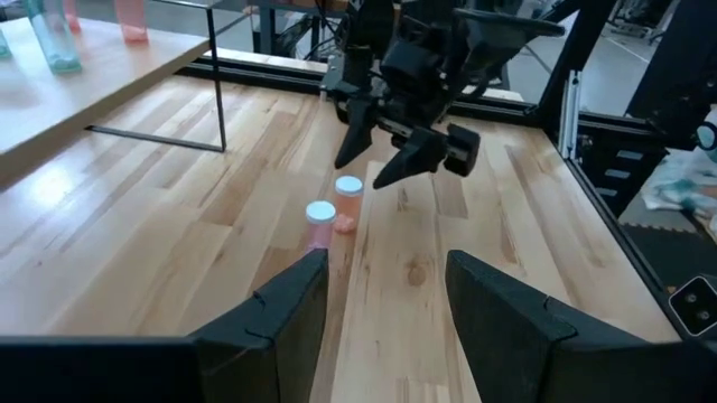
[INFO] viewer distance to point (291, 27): 2.192 metres.
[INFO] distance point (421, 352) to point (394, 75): 0.279 metres.
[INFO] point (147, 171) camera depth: 0.444 metres.
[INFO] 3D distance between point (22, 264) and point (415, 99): 0.408 metres.
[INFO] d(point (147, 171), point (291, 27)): 2.037 metres.
